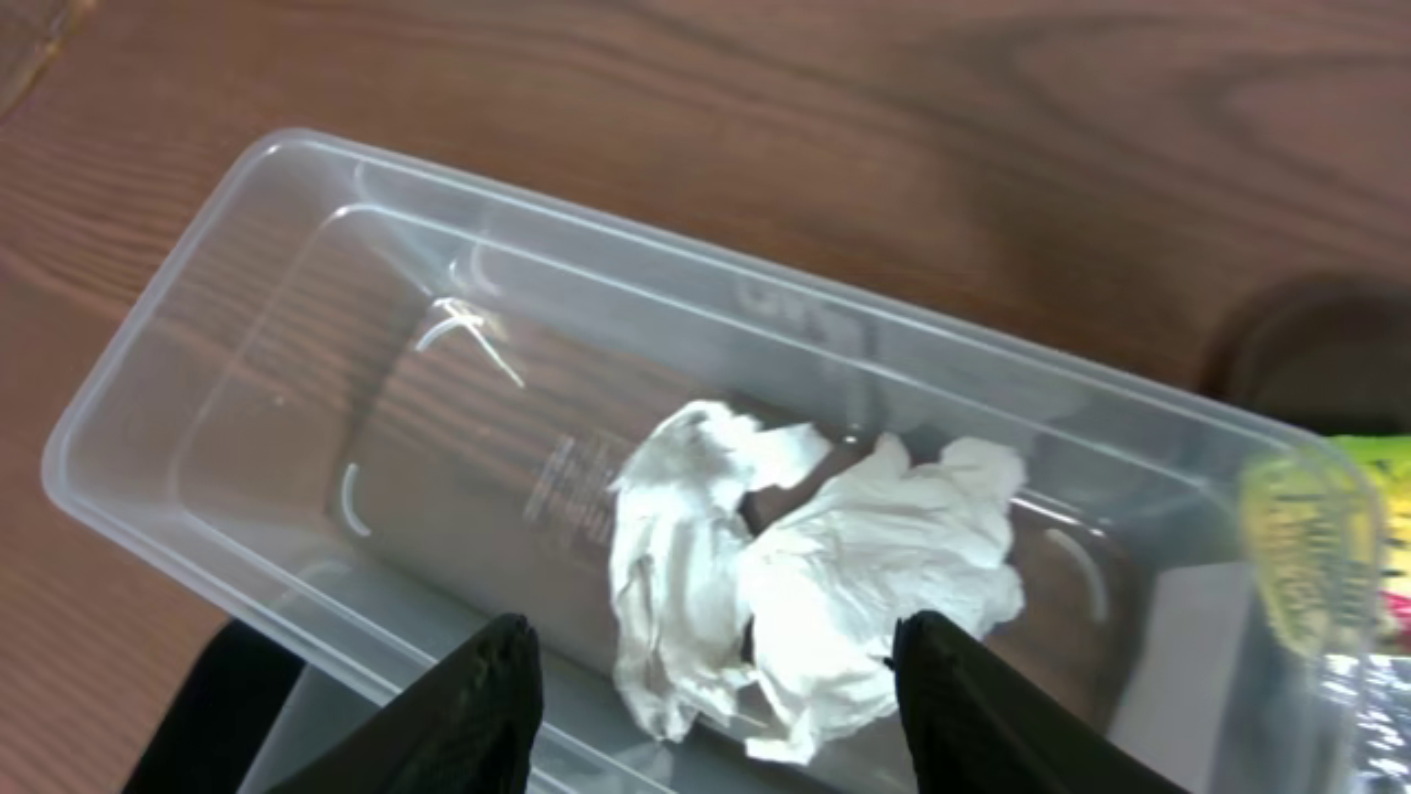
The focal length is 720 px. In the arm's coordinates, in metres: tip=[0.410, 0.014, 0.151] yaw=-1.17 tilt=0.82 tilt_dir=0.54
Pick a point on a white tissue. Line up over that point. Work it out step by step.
White tissue: at (889, 550)
Where the gripper would land: (772, 660)
Gap right in the image ≈ 0.037 m
Gap up in the image ≈ 0.032 m
Image right, in the arm's axes = (cos(yaw), sin(yaw)) = (cos(-1.17), sin(-1.17)) = (0.390, -0.921)
Image up, in the arm's axes = (-sin(yaw), cos(yaw)) = (0.921, 0.390)
Move = gap right × image right + gap up × image up = 0.037 × (0.390, -0.921) + 0.032 × (0.921, 0.390) = (0.044, -0.022) m
Target = tip + move = (0.410, 0.014) + (0.044, -0.022) = (0.454, -0.008) m
Distance to move = √(0.044² + (-0.022)²) = 0.049 m
Already lined up (within 0.02 m)? 0.049 ≥ 0.02, so no
